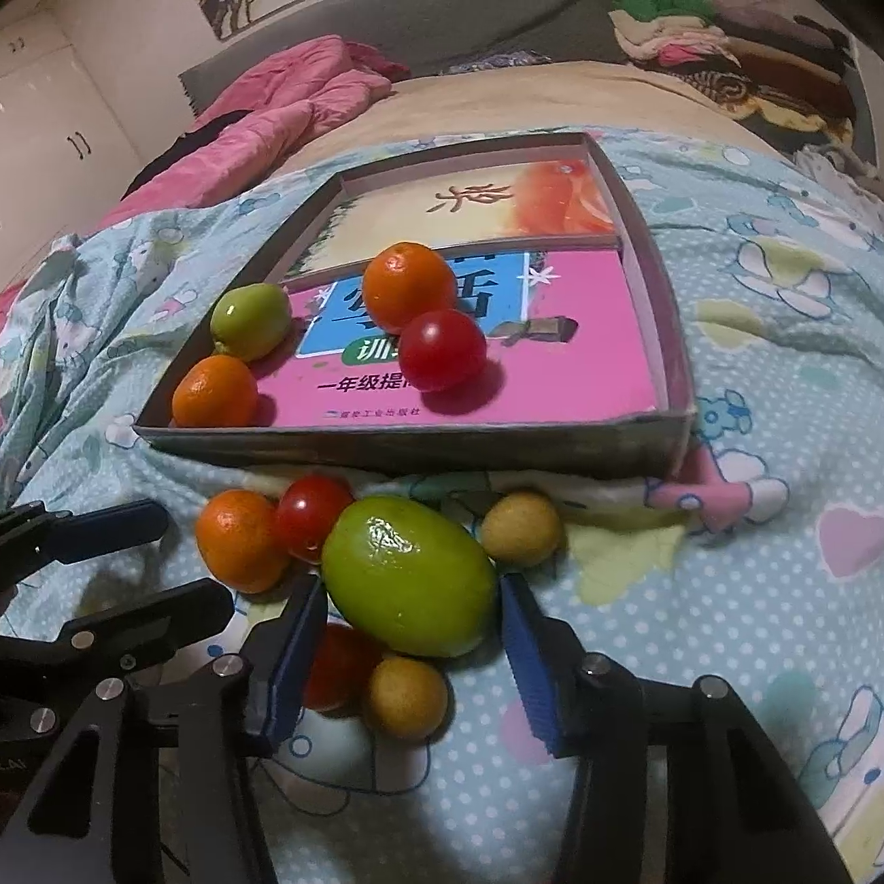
(1) Does the red tomato at (443, 345) stretch wider than 0.068 meters?
Solution: No
(2) width of the green fruit at (409, 578)?
Solution: It's about 0.051 meters across.
